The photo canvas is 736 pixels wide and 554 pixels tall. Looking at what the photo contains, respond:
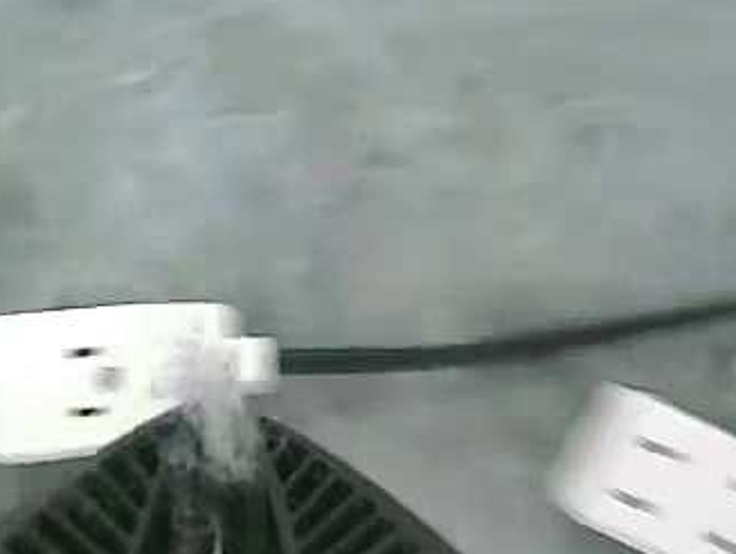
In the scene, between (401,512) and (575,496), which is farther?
(575,496)

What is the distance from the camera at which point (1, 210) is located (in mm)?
215

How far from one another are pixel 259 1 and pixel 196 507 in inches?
5.21

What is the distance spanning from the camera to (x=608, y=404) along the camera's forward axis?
22.5 cm

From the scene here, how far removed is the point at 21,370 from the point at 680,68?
0.507 ft

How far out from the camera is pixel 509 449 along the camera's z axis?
0.226 m

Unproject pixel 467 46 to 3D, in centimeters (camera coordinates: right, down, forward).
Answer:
(2.2, -5.1, 22.5)

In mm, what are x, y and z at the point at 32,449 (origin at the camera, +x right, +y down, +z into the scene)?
(-65, 34, 195)

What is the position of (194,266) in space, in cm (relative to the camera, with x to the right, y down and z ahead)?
(-3.8, -0.2, 21.9)

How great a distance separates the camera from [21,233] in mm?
215

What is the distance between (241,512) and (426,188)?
0.116m

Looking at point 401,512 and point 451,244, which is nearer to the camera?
point 401,512

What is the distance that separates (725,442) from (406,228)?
0.078 metres

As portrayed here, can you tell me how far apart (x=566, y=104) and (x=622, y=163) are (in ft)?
0.059

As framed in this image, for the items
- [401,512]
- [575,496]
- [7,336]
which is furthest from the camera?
[575,496]

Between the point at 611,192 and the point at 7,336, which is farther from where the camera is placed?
the point at 611,192

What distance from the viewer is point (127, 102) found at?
217 millimetres

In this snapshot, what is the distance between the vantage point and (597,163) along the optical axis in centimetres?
22.8

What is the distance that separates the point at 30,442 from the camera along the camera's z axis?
0.195 meters

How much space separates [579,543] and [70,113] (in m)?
0.146

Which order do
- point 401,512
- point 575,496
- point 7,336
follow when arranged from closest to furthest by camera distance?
point 401,512 < point 7,336 < point 575,496

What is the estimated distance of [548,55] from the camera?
0.226 m

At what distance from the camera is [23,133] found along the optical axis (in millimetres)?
215
